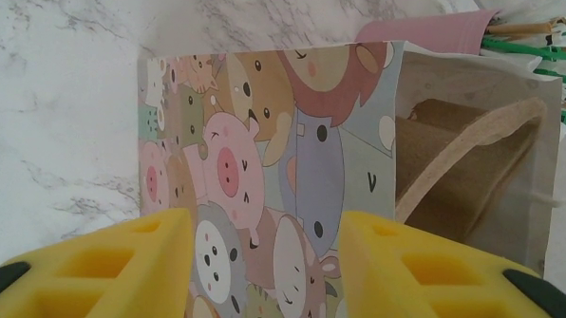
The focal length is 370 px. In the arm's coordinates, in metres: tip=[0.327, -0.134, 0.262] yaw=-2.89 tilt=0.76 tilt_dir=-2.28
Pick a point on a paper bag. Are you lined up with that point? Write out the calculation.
Paper bag: pixel (246, 172)
Going straight down, the gripper lands at: (75, 125)
Gap right in the picture ≈ 0.051 m
Gap up in the picture ≈ -0.010 m
Picture right, in the arm's axes = (cos(yaw), sin(yaw)) = (cos(-2.89), sin(-2.89)) = (-0.969, -0.249)
Picture up, in the arm's axes = (-sin(yaw), cos(yaw)) = (0.249, -0.969)
Move = gap right × picture right + gap up × picture up = 0.051 × (-0.969, -0.249) + (-0.010) × (0.249, -0.969) = (-0.052, -0.003) m
New position = tip + move = (0.327, -0.134) + (-0.052, -0.003) = (0.275, -0.137) m
Length of the move = √((-0.052)² + (-0.003)²) = 0.052 m
Lined up (within 0.02 m)? 0.052 ≥ 0.02, so no
